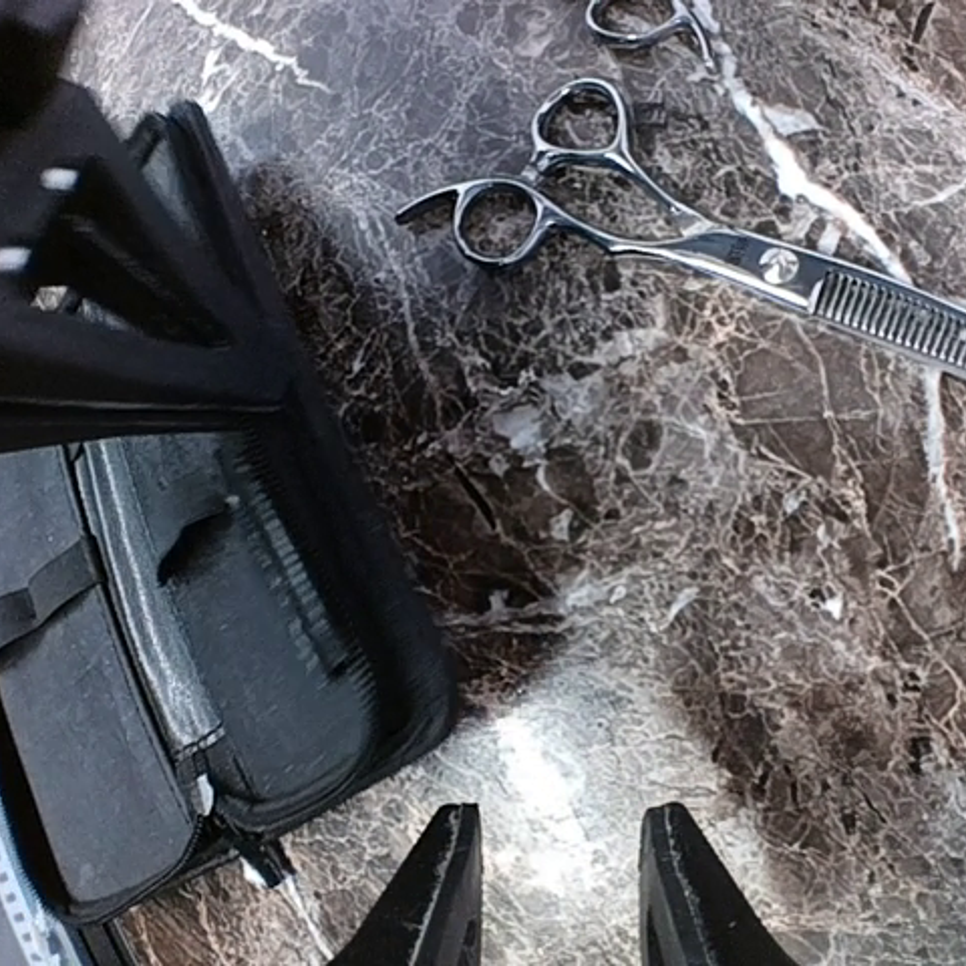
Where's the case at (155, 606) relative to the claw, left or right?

Left

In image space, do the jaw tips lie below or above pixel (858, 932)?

Above

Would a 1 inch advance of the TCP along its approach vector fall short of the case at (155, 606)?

Yes

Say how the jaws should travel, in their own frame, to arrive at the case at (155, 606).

Left 12.1 cm, down 2.3 cm and forward 8.3 cm

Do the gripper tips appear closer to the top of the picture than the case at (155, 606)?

No

